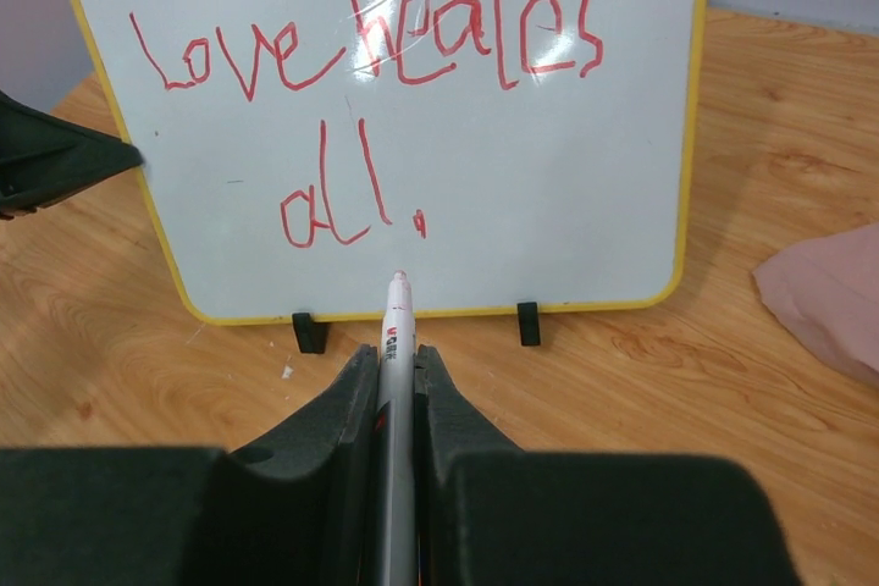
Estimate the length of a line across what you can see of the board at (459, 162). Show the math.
Actual size ≈ 34.0 cm
Edges: (145, 162), (690, 162)
Size in the image = 690 - 145 = 545 px
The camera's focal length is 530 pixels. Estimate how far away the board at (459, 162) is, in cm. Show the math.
Depth = focal length * actual size / size in the image = 530 * 34.0 / 545 = 33.1 cm
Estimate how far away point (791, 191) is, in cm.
38.0
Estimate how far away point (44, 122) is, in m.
0.317
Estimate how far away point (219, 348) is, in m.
0.419
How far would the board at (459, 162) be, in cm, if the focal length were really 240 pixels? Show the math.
Depth = focal length * actual size / size in the image = 240 * 34.0 / 545 = 15.0 cm
